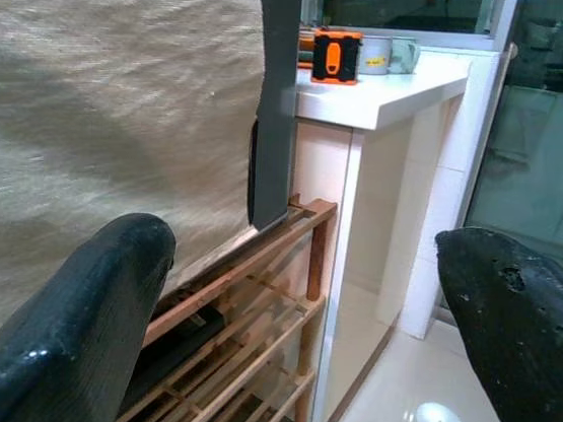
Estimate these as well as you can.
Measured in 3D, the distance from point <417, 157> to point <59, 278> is 866 millimeters.
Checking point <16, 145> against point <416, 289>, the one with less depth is point <16, 145>.
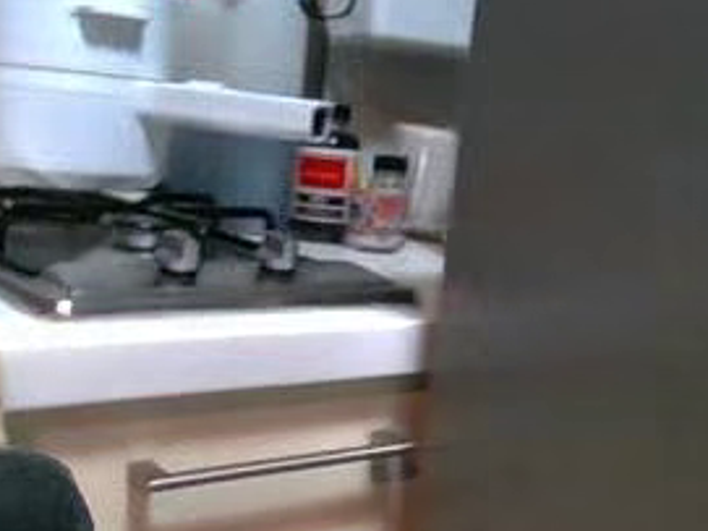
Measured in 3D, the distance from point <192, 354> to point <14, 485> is 570 millimeters.
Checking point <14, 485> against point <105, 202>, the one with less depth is point <14, 485>.
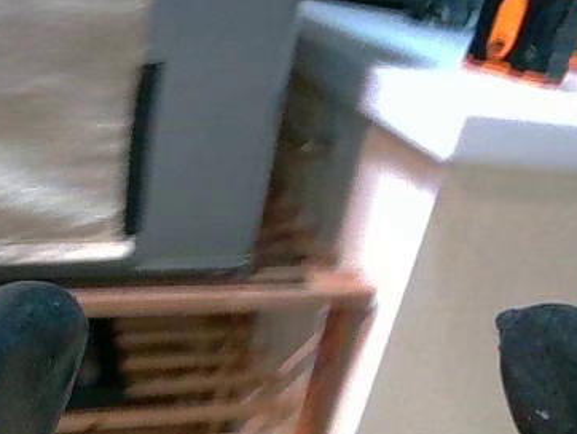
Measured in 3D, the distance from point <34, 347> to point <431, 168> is 371 millimeters.
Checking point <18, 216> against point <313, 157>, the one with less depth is point <18, 216>.
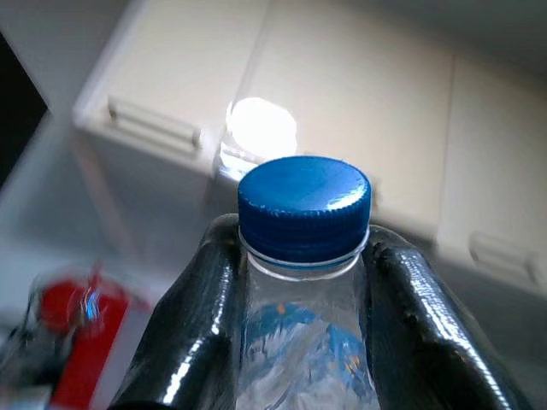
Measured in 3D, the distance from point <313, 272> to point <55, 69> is 1084 millimeters.
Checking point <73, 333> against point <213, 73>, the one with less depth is point <73, 333>.
